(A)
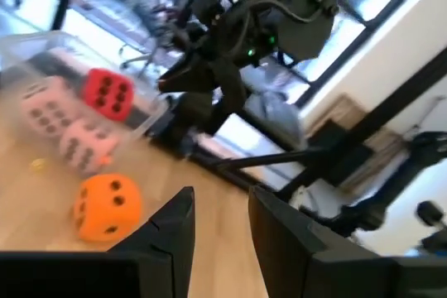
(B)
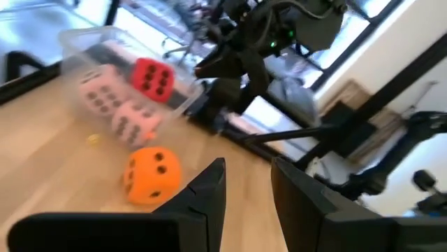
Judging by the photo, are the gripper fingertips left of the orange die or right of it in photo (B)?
Right.

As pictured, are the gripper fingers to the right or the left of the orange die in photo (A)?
Right.

